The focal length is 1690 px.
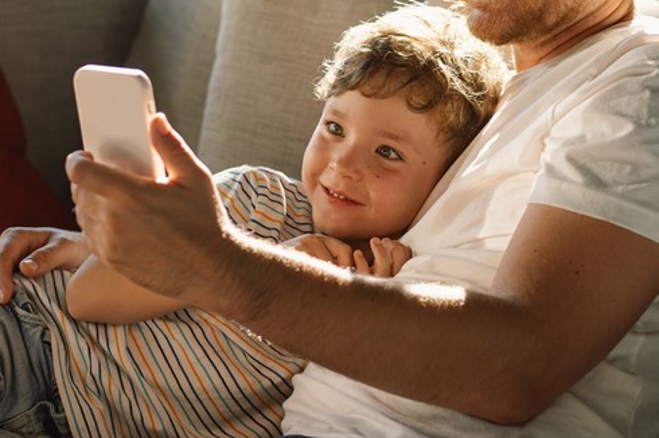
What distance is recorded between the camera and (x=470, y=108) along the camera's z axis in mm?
1734

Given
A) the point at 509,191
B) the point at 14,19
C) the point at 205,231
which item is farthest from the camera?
the point at 14,19

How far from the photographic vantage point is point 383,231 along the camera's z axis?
69.5 inches

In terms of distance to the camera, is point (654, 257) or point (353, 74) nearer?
point (654, 257)

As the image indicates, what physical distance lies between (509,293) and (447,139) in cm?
35

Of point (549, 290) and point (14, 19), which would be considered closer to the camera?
point (549, 290)

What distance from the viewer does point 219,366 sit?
1.71 m

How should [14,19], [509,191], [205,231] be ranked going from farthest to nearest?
1. [14,19]
2. [509,191]
3. [205,231]

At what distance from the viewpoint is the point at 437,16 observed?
181 centimetres

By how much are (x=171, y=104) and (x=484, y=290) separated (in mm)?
1198

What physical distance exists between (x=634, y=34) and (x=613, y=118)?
0.16 m

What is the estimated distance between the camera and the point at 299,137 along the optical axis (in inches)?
88.5

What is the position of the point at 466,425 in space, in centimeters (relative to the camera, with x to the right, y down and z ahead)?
(12, 18, 148)

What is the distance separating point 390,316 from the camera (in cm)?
139

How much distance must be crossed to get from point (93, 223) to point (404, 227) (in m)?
0.50

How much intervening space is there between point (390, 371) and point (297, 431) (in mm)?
248

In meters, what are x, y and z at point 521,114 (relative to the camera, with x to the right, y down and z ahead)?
(0.19, -0.10, 1.63)

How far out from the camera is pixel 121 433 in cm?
175

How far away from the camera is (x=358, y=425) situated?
155 centimetres

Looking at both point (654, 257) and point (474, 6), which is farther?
point (474, 6)

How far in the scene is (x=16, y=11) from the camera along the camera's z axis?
2651 millimetres

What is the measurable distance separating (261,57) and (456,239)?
2.48ft

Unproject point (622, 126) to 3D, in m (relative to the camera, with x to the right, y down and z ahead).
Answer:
(0.25, -0.08, 1.45)
